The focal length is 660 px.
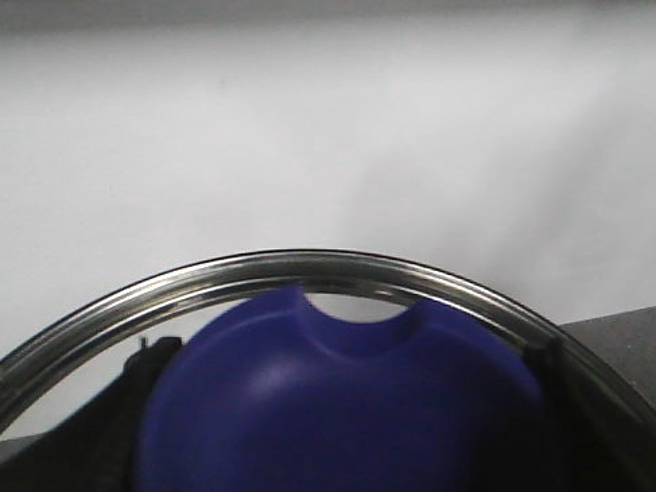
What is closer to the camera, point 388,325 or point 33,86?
point 388,325

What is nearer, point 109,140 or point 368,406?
point 368,406

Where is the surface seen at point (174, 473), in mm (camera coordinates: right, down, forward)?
(-19, 29, 89)

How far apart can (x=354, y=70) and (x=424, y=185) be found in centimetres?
9.5

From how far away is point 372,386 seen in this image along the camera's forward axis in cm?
10.0

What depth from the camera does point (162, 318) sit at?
0.522 ft

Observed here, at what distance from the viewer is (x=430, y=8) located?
34.9 cm

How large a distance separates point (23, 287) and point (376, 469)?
0.33 metres

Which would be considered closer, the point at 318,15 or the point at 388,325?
the point at 388,325

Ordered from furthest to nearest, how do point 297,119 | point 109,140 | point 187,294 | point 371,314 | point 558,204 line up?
point 558,204, point 371,314, point 297,119, point 109,140, point 187,294

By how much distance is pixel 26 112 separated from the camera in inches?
12.68

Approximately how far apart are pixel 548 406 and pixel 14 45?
292mm

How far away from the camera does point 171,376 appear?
0.10 m

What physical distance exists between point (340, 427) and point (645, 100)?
1.341 ft

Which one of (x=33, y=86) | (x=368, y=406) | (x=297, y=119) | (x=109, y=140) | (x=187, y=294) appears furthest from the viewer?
(x=297, y=119)

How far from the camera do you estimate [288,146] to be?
1.223 feet

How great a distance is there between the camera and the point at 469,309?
17.2 centimetres

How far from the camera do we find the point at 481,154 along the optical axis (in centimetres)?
41.6

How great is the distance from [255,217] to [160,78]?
0.331 ft

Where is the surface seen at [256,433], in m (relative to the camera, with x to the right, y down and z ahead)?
(-0.010, 0.026, 0.097)

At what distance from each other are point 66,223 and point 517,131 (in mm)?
271

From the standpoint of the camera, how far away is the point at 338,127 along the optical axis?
37.5 centimetres

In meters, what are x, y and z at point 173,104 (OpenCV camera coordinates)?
(-0.079, -0.072, 0.340)
